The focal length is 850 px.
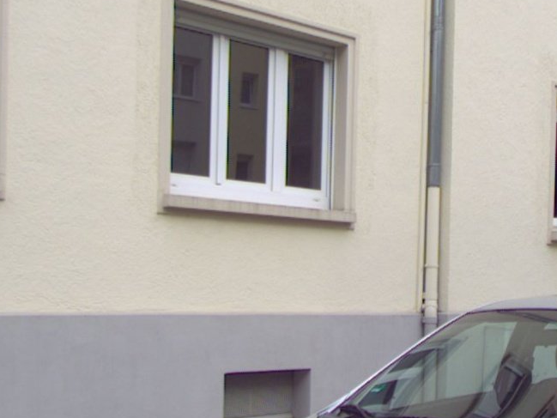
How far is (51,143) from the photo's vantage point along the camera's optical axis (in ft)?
19.1

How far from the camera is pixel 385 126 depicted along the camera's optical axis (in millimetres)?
7572

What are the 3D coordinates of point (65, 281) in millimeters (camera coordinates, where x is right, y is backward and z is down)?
(-1410, -5790, 474)

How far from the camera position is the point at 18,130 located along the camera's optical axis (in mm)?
5682

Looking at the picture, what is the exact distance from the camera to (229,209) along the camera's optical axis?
6496mm

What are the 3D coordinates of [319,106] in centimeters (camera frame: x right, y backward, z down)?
(37, -755, -85)

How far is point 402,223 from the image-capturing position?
7.62 m

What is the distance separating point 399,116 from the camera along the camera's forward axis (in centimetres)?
766

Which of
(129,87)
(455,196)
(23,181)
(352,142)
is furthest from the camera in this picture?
(455,196)

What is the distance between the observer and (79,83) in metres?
5.94

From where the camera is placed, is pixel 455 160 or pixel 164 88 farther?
pixel 455 160

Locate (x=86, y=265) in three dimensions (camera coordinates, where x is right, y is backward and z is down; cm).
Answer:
(-129, -588, 38)

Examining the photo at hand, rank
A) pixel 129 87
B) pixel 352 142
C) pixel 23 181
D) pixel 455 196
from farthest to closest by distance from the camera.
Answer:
pixel 455 196
pixel 352 142
pixel 129 87
pixel 23 181

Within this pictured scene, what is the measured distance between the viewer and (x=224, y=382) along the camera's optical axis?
6328 millimetres

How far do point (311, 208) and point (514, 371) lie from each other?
287 cm

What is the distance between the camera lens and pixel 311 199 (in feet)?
23.9

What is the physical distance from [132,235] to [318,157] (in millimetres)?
2036

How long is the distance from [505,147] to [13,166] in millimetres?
4649

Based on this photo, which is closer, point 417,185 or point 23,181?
point 23,181

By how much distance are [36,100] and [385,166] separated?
3097mm

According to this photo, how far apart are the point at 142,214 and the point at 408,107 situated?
2.82m

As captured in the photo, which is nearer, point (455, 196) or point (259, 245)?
point (259, 245)

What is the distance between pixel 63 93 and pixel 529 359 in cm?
346
